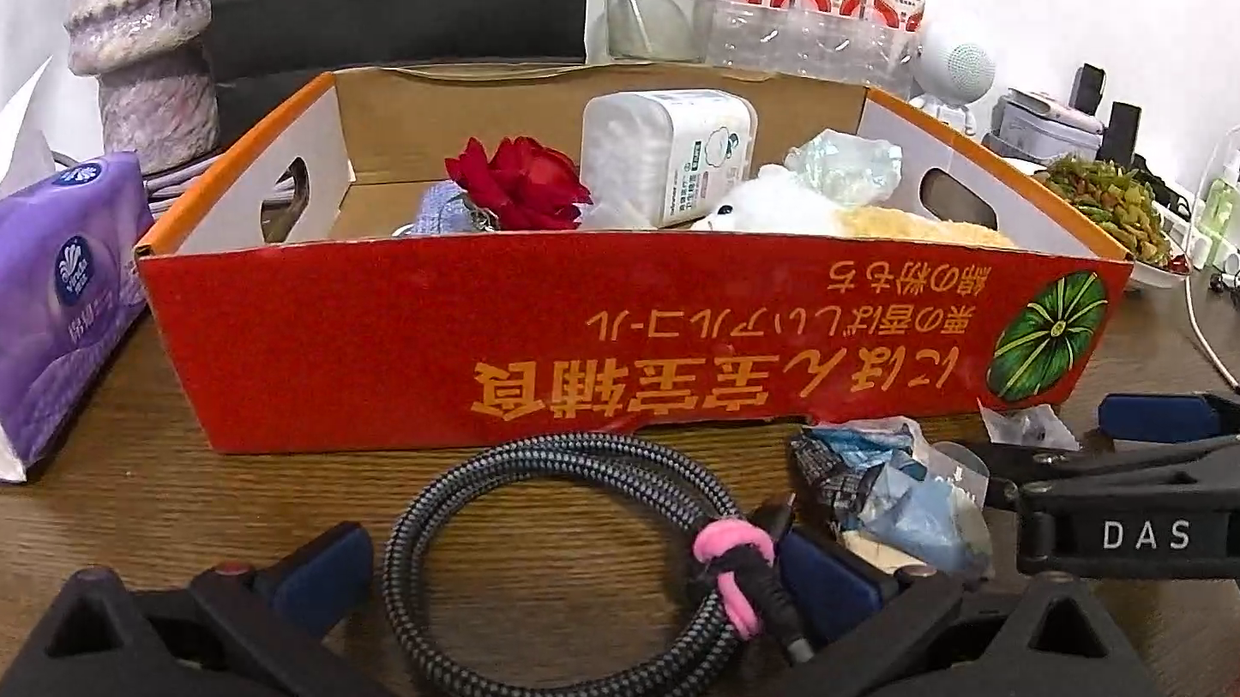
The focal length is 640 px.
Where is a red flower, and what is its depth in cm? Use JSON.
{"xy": [531, 186], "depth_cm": 19.4}
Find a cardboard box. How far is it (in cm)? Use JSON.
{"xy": [331, 337], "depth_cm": 15.3}
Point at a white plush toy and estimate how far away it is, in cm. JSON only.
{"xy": [774, 201], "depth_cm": 23.1}
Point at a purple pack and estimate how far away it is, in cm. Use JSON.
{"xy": [69, 255], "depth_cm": 17.9}
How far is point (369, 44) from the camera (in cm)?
36.6
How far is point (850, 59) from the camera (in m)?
0.45
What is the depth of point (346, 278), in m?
0.14
